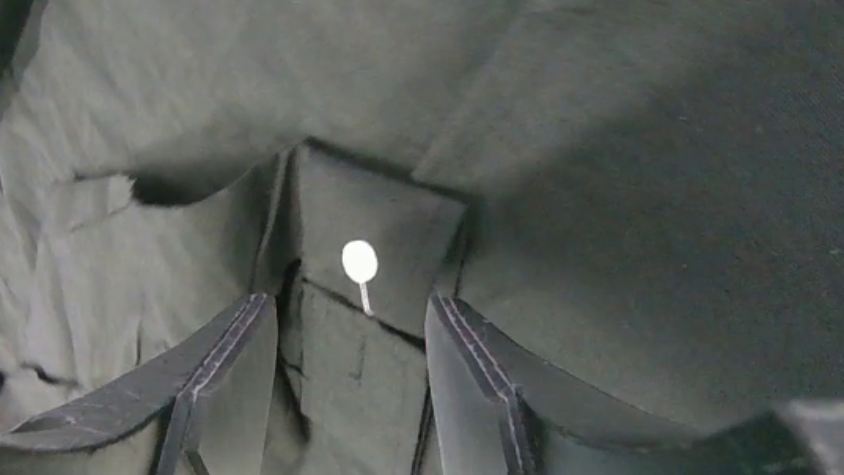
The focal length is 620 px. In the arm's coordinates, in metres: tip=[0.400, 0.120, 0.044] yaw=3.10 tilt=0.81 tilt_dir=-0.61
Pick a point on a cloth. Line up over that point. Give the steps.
Cloth: pixel (580, 57)
Going straight down, the gripper lands at: (421, 251)
Offset right in the image ≈ 0.034 m
Offset up in the image ≈ 0.057 m
Image right, in the arm's axes = (cos(yaw), sin(yaw)) = (cos(3.10), sin(3.10)) = (-0.999, 0.042)
Image up, in the arm's axes = (-sin(yaw), cos(yaw)) = (-0.042, -0.999)
Move = offset right · image right + offset up · image up = 0.034 · (-0.999, 0.042) + 0.057 · (-0.042, -0.999) = (-0.036, -0.056) m
Goal = tip + move = (0.400, 0.120) + (-0.036, -0.056) = (0.364, 0.064) m
Length of the move = √((-0.036)² + (-0.056)²) = 0.067 m
Lined up to begin with (within 0.02 m)? 0.067 ≥ 0.02, so no
